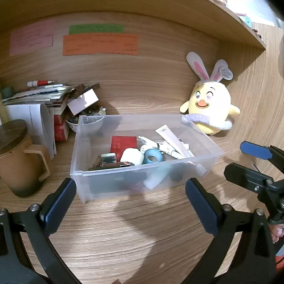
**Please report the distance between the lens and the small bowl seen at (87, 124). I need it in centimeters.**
roughly 28.3 cm

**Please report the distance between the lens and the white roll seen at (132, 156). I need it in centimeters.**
roughly 22.7 cm

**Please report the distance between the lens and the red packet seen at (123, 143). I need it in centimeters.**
roughly 28.5 cm

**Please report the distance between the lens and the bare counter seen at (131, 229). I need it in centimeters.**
roughly 16.4 cm

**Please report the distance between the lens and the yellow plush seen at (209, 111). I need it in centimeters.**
roughly 33.5 cm

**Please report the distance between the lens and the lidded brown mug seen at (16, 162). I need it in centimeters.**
roughly 13.8 cm

